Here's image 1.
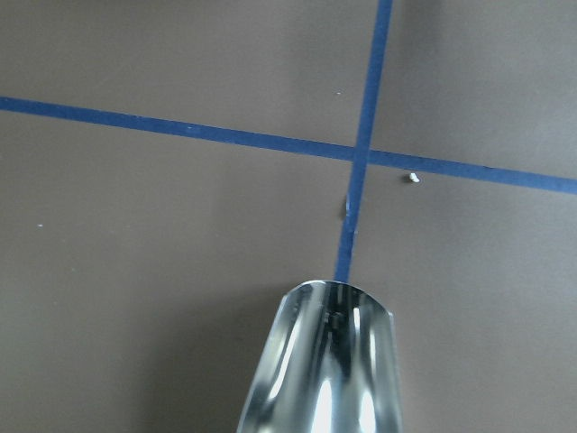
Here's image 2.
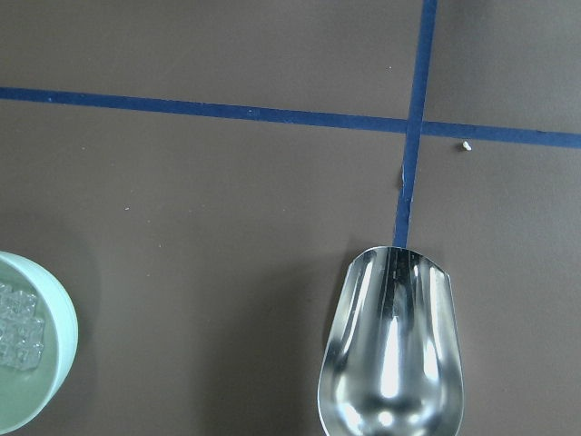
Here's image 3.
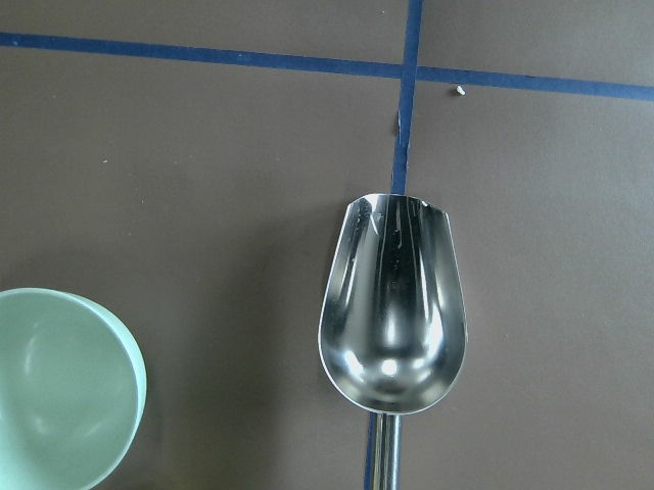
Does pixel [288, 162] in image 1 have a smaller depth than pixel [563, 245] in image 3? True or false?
true
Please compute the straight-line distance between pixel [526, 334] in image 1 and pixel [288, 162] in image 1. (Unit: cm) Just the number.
19.9
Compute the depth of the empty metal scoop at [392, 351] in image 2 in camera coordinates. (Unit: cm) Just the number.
29.5
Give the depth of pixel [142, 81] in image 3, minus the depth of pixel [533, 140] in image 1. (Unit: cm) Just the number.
5.5
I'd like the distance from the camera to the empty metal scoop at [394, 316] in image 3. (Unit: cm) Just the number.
32.2
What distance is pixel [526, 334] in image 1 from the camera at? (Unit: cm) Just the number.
28.0
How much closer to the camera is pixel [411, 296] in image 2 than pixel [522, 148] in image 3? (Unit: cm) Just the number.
4.5
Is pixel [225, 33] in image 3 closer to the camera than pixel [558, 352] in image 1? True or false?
false
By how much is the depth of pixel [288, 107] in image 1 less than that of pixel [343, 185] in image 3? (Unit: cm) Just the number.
4.9
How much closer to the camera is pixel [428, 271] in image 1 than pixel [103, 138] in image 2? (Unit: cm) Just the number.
5.1
